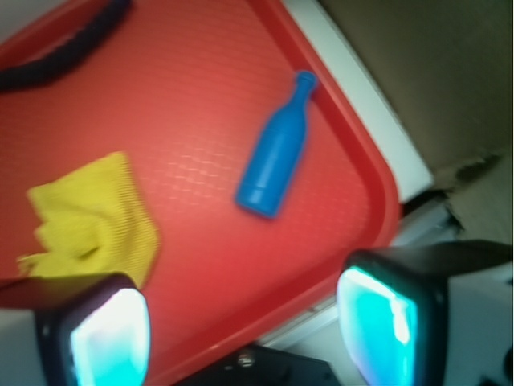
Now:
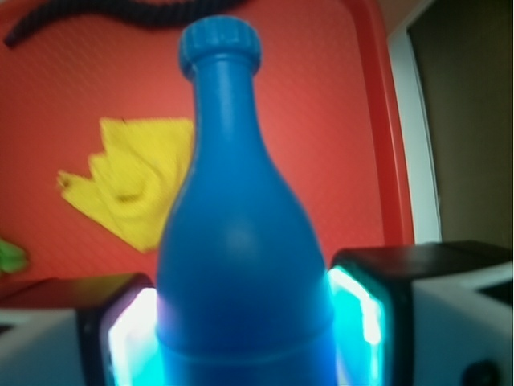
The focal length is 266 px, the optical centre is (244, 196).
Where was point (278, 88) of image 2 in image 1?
[191, 81]
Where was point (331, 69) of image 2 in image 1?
[234, 40]
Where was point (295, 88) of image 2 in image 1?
[208, 74]
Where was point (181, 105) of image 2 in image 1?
[105, 141]
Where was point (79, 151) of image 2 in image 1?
[29, 230]
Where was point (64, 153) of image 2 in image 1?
[16, 239]
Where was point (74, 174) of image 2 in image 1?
[33, 254]
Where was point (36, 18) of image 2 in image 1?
out of view
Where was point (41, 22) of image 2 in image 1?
out of view
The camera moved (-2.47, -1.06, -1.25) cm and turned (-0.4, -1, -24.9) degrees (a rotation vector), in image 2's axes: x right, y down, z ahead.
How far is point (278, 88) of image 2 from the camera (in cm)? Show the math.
Same point in image 1: (191, 81)
Lens distortion: small
Without the rotation = (191, 81) rotated by (0.4, 1, 24.9) degrees = (249, 68)
Parallax in x = 249 − 278 = -29 px
Pixels from centre = 249 − 244 = 5 px
Depth = (focal length × move right − pixels from centre × move ahead) ÷ parallax = (266 × (-2.47) − 5 × (-1.25)) ÷ (-29) = (-657.02 − (-6.25)) ÷ (-29) = -650.77 ÷ (-29) = 22.4 cm
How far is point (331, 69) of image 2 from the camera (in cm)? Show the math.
Same point in image 1: (234, 40)
Lens distortion: small
Without the rotation = (234, 40) rotated by (0.4, 1, 24.9) degrees = (306, 49)
Parallax in x = 306 − 331 = -25 px
Pixels from centre = 306 − 244 = 62 px
Depth = (focal length × move right − pixels from centre × move ahead) ÷ parallax = (266 × (-2.47) − 62 × (-1.25)) ÷ (-25) = (-657.02 − (-77.5)) ÷ (-25) = -579.52 ÷ (-25) = 23.2 cm
